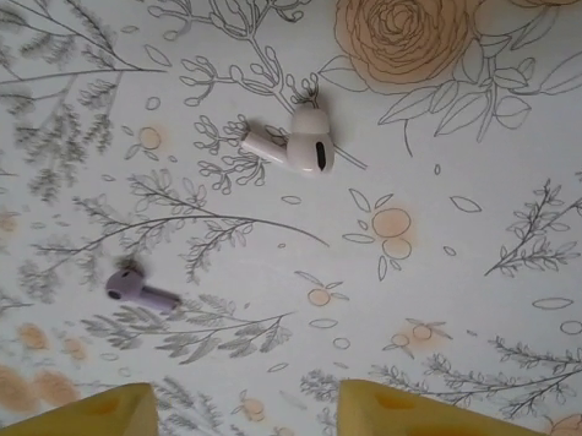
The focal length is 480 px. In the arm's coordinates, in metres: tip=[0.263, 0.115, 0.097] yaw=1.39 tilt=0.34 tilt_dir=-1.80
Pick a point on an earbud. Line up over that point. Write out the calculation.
Earbud: pixel (309, 153)
Spot straight below the gripper: (327, 219)
Error right in the image ~ -0.006 m
Error up in the image ~ 0.027 m
Image right, in the arm's axes = (cos(yaw), sin(yaw)) = (cos(1.39), sin(1.39)) = (0.180, 0.984)
Image up, in the arm's axes = (-sin(yaw), cos(yaw)) = (-0.984, 0.180)
Move = error right * image right + error up * image up = -0.006 * (0.180, 0.984) + 0.027 * (-0.984, 0.180) = (-0.028, -0.001) m
New position = tip + move = (0.263, 0.115) + (-0.028, -0.001) = (0.235, 0.114) m
Distance to move = sqrt((-0.028)**2 + (-0.001)**2) = 0.028 m
Lined up already (within 0.02 m)? 0.028 >= 0.02, so no
